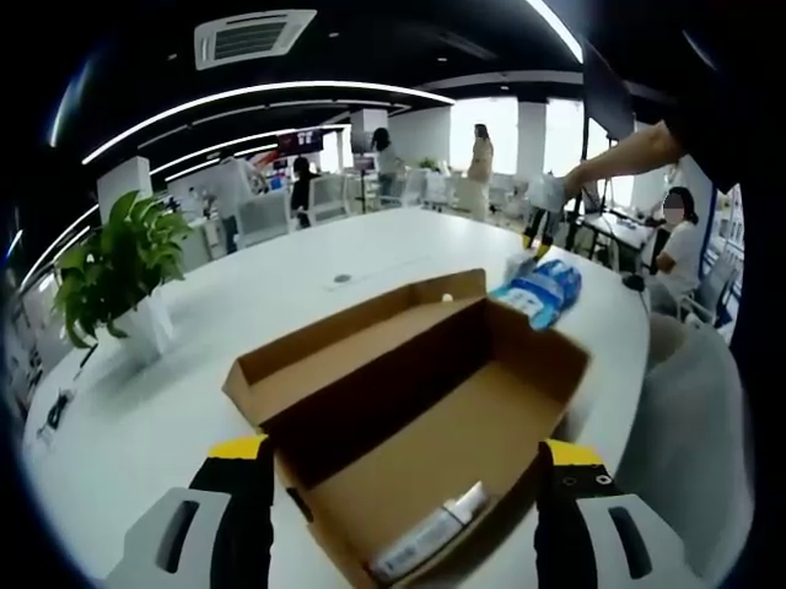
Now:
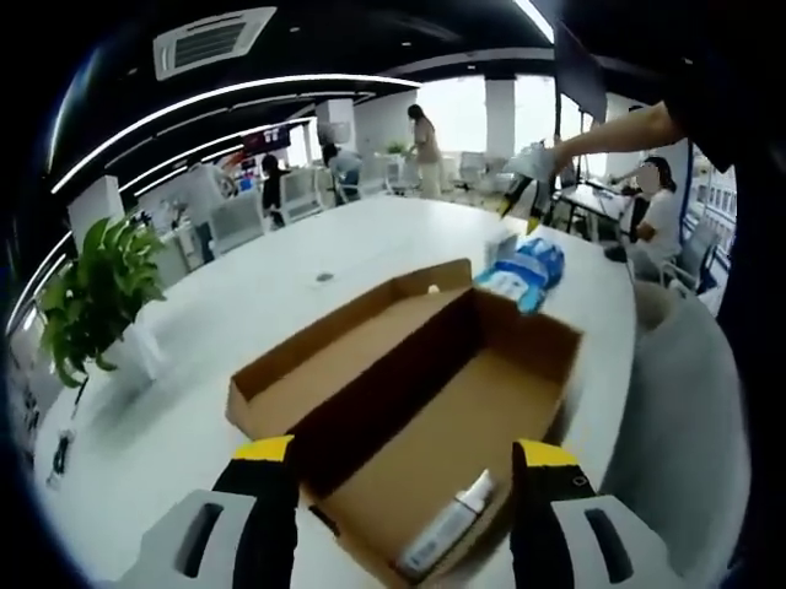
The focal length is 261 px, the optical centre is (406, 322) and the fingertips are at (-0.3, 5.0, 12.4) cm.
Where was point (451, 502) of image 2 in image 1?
[438, 510]
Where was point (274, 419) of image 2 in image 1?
[269, 402]
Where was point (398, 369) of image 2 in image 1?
[400, 370]
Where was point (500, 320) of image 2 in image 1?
[511, 334]
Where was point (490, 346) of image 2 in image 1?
[499, 359]
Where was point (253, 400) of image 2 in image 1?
[256, 385]
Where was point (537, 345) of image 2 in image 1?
[546, 362]
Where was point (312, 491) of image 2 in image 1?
[299, 480]
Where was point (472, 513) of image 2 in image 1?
[458, 523]
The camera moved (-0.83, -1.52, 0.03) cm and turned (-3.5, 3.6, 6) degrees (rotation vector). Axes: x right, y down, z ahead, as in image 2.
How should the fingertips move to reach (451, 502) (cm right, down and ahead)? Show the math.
Match in image 1: (438, 510)
Lens distortion: noticeable, but triangulation still works here
Corrected for the turn = (438, 510) rotated by (3.5, -3.6, -6) degrees = (438, 482)
Shift in y = 482 - 502 = -20 px
Pixels from centre = 482 - 322 = 160 px
Depth = (focal length × move down - pixels from centre × move ahead) / shift = (261 × (-1.52) - 160 × 0.03) / (-20) = (-396.72 - 4.8) / (-20) = -401.52 / (-20) = 20.1 cm
Right of the camera ≈ 4.2 cm
Down from the camera ≈ 17.0 cm
Offset = (right, down, depth) - fingertips = (4.2, 17.0, 20.1) - (-0.3, 5.0, 12.4) = (4.5, 12.0, 7.7) cm
Between the fingers? no
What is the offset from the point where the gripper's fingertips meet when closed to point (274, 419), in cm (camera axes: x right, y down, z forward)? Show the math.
Match in image 1: (269, 402)
Lens distortion: too large to triangulate
Estimated depth ≈ 20.5 cm
Right of the camera ≈ -12.1 cm
Down from the camera ≈ 8.9 cm
Offset = (right, down, depth) - fingertips = (-12.1, 8.9, 20.5) - (-0.3, 5.0, 12.4) = (-11.8, 3.9, 8.1) cm
Between the fingers? no
